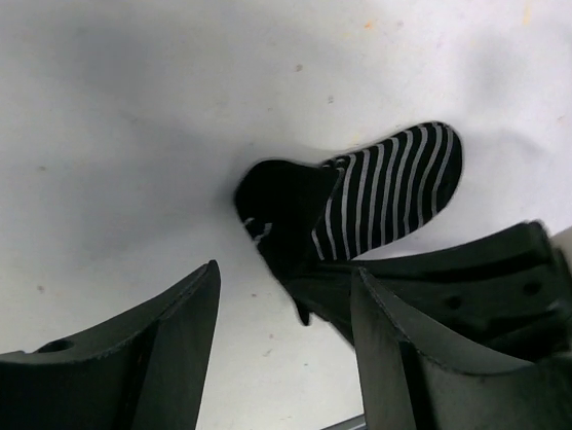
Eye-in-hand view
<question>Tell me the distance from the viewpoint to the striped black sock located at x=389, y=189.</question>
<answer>25.2 centimetres</answer>
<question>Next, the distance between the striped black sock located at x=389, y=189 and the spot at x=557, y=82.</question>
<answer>19.9 centimetres</answer>
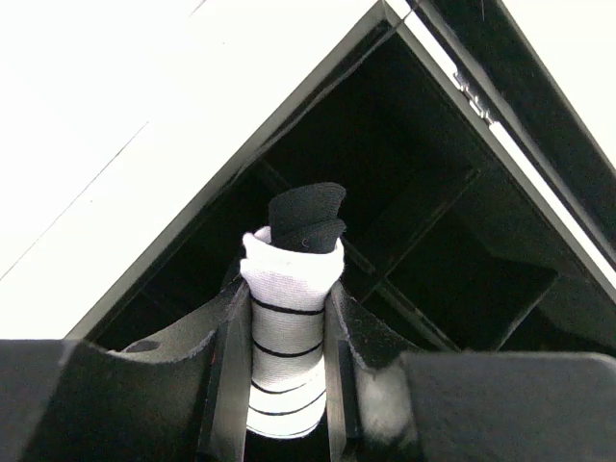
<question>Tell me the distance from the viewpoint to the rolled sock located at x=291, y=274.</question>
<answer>11.9 centimetres</answer>
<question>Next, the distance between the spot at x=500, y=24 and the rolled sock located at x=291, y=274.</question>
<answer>12.7 centimetres</answer>
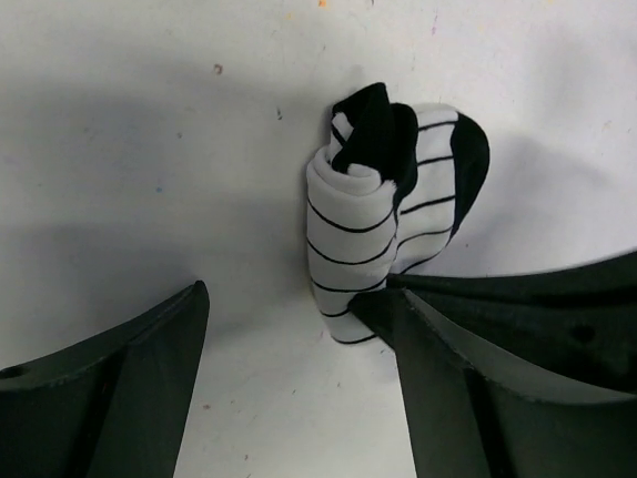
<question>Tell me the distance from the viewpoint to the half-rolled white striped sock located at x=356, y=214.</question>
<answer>14.3 centimetres</answer>
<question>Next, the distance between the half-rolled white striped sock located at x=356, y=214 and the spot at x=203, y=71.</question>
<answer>6.4 centimetres</answer>
